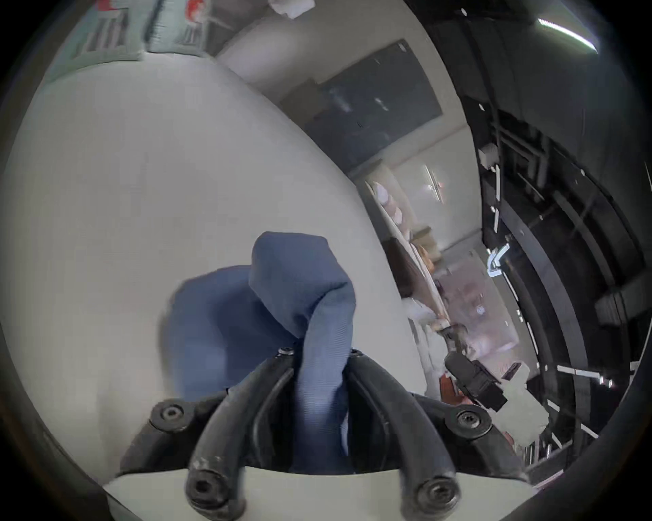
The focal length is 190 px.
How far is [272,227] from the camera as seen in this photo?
14.47 inches

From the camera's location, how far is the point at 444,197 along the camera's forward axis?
11.996 feet

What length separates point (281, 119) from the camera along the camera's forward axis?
85.3 centimetres

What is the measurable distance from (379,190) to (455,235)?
355.6 centimetres

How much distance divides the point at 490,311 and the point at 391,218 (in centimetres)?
585.2

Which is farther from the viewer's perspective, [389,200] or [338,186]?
[389,200]

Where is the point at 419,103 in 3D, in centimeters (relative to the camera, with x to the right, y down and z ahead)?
(142.9, -241.2, 208.7)

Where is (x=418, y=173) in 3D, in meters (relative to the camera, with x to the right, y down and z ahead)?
(1.731, -1.643, 3.135)

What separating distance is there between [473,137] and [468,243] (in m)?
3.669

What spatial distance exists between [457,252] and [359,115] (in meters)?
5.337

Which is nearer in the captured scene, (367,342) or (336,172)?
(367,342)

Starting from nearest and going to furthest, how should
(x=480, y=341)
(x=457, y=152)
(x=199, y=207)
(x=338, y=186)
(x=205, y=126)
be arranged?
(x=199, y=207), (x=205, y=126), (x=338, y=186), (x=457, y=152), (x=480, y=341)

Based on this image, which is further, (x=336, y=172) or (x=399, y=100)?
(x=399, y=100)

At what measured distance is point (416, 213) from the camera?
396.4 centimetres

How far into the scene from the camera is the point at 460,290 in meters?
6.159

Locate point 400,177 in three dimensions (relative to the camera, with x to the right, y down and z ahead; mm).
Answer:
(1381, -1533, 3212)

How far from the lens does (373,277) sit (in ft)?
2.336

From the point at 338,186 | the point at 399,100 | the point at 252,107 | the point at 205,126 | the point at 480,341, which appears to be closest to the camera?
the point at 205,126

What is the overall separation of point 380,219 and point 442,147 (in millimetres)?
2107

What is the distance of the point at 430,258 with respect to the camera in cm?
523.5

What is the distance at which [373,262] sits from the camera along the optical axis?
32.12 inches

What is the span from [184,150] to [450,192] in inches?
181.79

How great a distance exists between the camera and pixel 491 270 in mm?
3055
